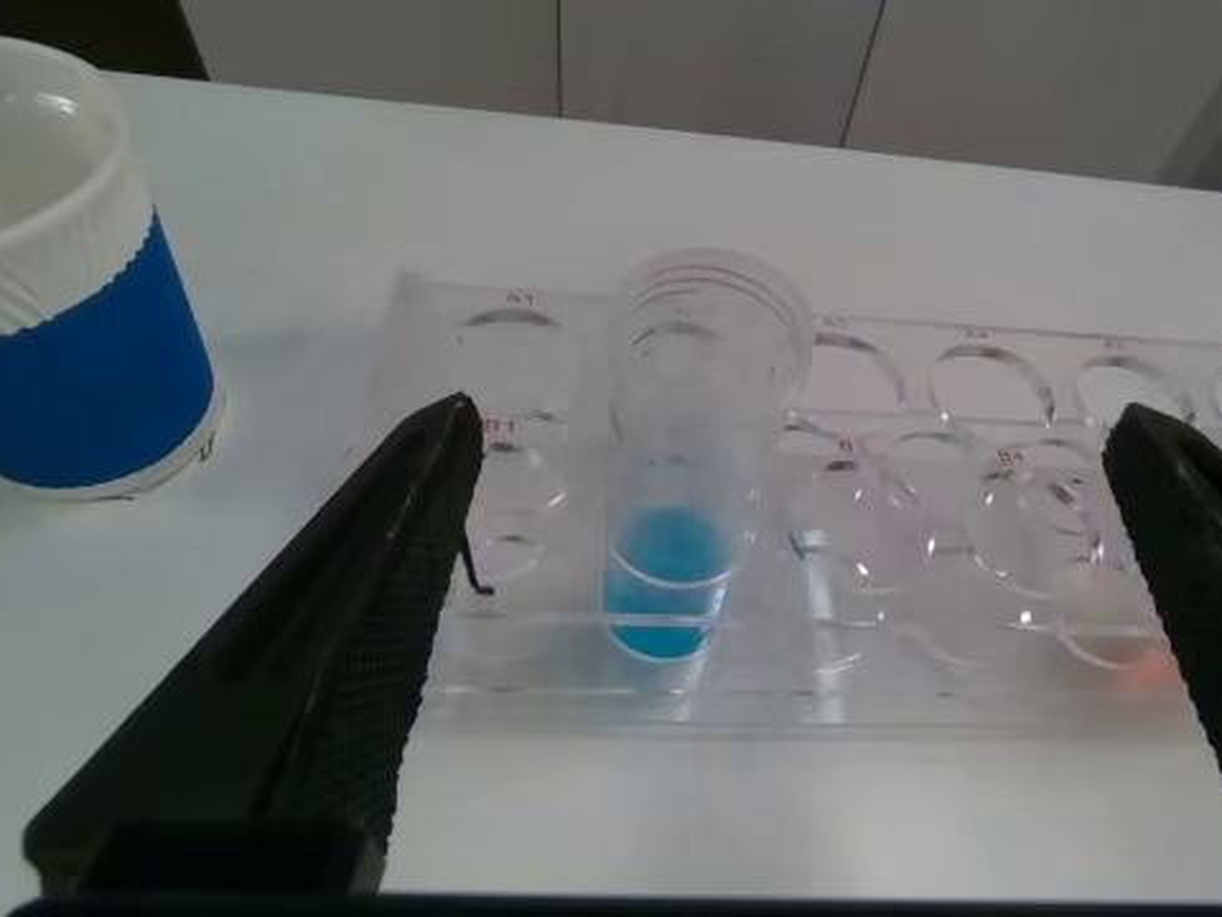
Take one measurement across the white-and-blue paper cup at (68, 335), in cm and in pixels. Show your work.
Real size ≈ 10.5 cm
Endpoints: (68, 57), (68, 495)
Apparent size = 495 − 57 = 438 px
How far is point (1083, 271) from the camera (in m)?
0.324
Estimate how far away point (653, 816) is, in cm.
19.1
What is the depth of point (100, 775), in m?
0.064
